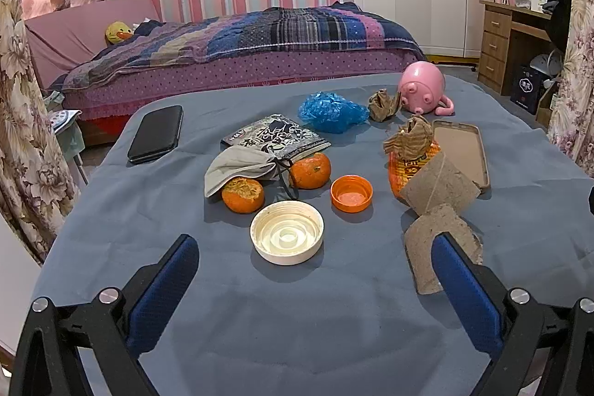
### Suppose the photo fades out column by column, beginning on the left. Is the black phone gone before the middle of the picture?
yes

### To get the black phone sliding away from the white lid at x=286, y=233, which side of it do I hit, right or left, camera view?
right

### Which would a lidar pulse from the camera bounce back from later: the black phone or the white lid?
the black phone

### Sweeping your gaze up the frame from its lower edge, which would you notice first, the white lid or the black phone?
the white lid

